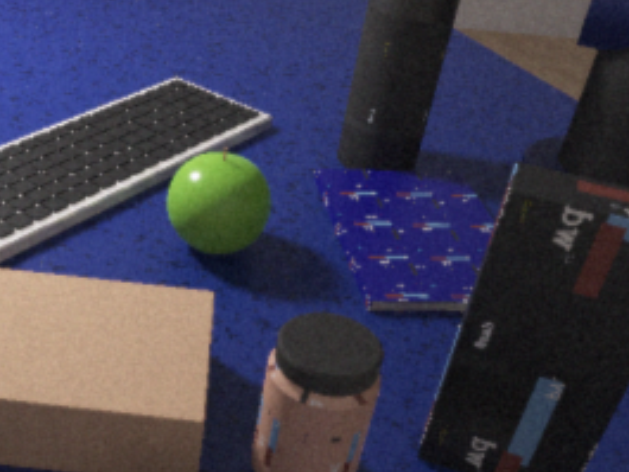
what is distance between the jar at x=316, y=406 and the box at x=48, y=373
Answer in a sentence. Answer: It's about 15.3 cm.
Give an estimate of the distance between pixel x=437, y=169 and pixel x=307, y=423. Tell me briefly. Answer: Around 47.4 cm.
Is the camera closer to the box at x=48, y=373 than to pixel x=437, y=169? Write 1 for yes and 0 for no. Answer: 1
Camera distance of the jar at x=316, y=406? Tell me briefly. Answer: 45.9 cm from the camera.
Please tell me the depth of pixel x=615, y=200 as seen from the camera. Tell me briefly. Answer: About 46.3 cm from the camera.
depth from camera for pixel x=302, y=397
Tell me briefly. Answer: Looks like 46.1 cm.
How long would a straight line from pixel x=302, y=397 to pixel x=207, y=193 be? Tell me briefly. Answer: About 24.4 cm, straight-line.
